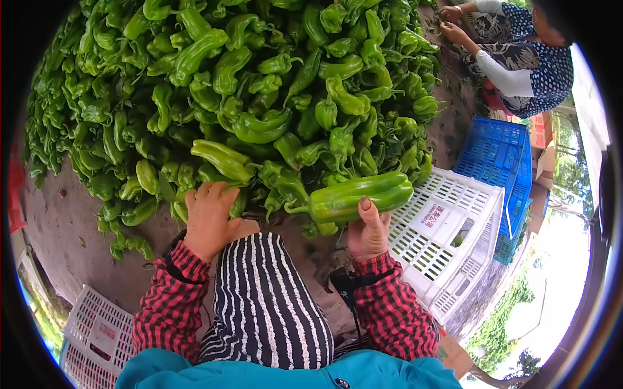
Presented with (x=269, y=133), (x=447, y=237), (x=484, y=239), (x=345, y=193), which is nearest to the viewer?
(x=345, y=193)

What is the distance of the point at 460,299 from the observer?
0.650m

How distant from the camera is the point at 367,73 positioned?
0.426 metres

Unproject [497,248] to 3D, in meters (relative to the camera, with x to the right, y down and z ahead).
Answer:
(1.509, 0.425, 1.032)

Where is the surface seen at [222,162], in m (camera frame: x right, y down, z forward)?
(-0.164, -0.061, 0.339)

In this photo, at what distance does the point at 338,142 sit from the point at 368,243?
193mm

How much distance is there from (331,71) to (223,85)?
205mm

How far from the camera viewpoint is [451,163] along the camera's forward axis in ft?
2.340

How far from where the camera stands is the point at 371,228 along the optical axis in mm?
262

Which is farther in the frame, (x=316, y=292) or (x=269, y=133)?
(x=316, y=292)

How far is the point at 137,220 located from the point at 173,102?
1.063 ft

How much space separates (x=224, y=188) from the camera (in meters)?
0.312

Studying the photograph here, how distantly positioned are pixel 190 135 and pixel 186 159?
57mm

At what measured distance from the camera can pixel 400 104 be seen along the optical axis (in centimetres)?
52.1

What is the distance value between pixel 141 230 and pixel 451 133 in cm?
120.3

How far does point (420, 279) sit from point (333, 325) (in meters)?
0.585

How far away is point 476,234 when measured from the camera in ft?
1.223

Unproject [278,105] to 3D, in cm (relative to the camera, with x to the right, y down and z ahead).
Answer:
(-6.9, -18.8, 38.1)

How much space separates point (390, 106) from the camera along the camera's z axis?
1.682 feet

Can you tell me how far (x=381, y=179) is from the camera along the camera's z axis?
0.266 m

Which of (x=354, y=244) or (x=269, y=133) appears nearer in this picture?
(x=354, y=244)

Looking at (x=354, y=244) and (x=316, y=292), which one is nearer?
(x=354, y=244)

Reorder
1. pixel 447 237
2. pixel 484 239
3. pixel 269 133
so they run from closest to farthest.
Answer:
pixel 269 133
pixel 447 237
pixel 484 239
